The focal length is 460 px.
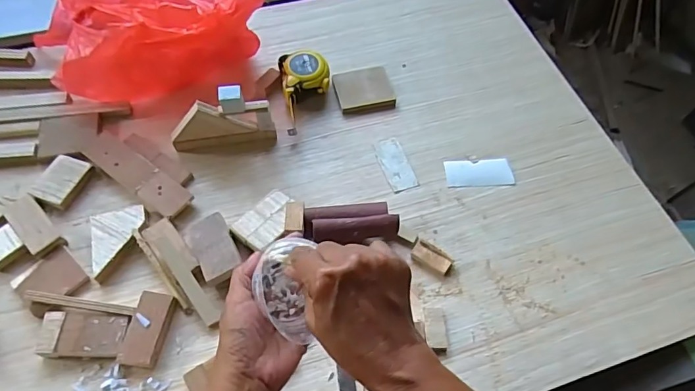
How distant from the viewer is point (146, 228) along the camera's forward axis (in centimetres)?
54.2

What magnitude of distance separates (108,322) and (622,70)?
1862mm

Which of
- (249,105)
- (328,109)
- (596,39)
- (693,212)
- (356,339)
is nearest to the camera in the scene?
(356,339)

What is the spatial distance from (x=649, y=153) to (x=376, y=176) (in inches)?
55.71

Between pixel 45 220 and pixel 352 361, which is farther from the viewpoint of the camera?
pixel 45 220

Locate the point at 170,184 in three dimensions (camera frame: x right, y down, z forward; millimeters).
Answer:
(-221, -14, 573)

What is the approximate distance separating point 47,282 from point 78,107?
0.253 m

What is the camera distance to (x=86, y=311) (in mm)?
494

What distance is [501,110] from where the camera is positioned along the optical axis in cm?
66.6

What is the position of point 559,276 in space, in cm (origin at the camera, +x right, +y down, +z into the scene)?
(25.0, 9.6, 54.2)

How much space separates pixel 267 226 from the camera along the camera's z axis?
544 millimetres

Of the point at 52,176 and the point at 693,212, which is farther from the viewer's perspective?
the point at 693,212

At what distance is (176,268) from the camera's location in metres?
0.514

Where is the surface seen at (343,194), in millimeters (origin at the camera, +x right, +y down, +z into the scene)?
(-5, -1, 596)

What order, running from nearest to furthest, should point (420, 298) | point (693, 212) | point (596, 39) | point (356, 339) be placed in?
1. point (356, 339)
2. point (420, 298)
3. point (693, 212)
4. point (596, 39)

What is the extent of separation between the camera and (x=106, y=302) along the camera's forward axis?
50.2 centimetres

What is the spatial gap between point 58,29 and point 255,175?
0.358 meters

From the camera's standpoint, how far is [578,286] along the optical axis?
1.761 feet

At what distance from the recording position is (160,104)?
659mm

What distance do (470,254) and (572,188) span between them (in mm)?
173

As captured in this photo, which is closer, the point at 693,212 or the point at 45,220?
the point at 45,220

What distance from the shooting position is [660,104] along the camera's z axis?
5.351ft

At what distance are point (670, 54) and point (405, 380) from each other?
2.069 meters
